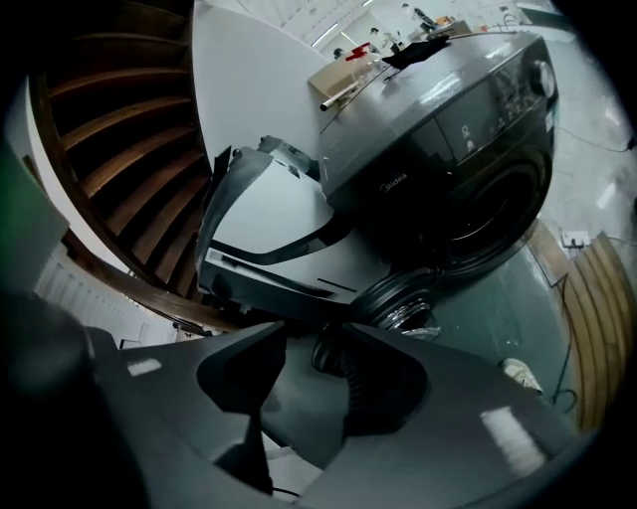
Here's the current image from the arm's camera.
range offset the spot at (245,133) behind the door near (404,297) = 79.8 centimetres.
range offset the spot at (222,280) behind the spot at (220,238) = 11.7 centimetres.
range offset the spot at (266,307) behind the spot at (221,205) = 34.1 centimetres.
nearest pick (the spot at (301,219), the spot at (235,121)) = The spot at (301,219).
